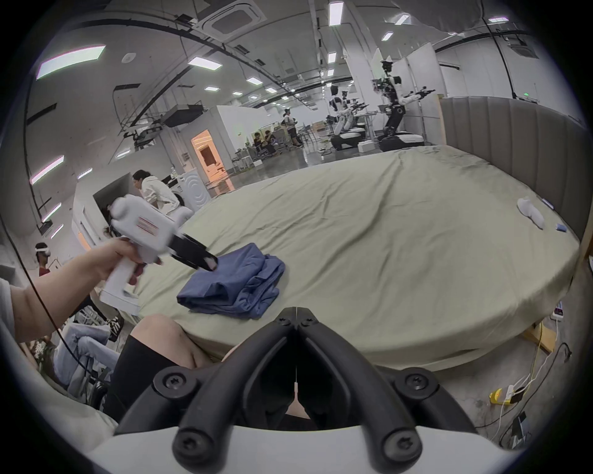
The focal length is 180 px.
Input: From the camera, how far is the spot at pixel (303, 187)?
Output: 32.4in.
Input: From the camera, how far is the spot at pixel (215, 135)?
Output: 244.9in.
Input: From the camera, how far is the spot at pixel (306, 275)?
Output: 13.8in.
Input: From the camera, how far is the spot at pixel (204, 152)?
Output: 271.8in.
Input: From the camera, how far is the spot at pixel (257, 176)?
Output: 168.8in.
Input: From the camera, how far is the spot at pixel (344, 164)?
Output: 38.1in.
